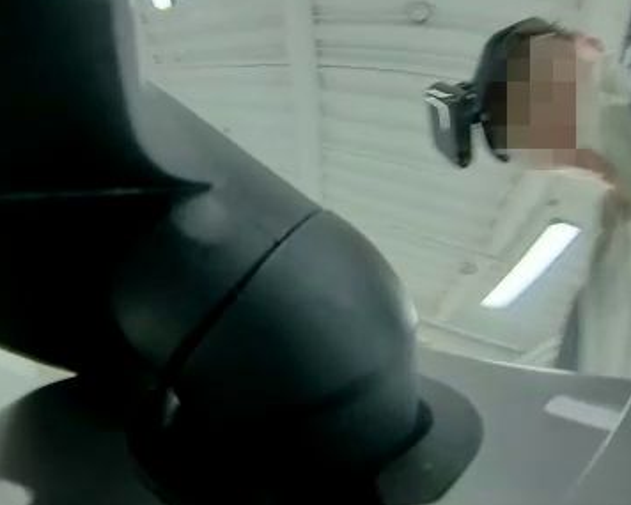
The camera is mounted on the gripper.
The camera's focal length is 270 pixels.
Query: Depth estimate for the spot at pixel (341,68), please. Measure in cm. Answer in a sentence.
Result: From the viewpoint of this photo, the spot at pixel (341,68) is 157.6 cm away.
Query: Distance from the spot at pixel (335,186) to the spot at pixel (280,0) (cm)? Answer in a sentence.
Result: Taking depth into account, the spot at pixel (280,0) and the spot at pixel (335,186) are 167.3 cm apart.
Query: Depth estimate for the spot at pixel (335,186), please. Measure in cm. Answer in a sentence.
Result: The camera sees the spot at pixel (335,186) at a depth of 253.7 cm.
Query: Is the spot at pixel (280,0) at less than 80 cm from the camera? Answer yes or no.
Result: No
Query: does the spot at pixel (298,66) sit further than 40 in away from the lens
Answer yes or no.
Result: Yes
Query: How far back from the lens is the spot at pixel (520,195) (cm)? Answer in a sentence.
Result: Relative to the camera, the spot at pixel (520,195) sits at a depth of 164.5 cm.
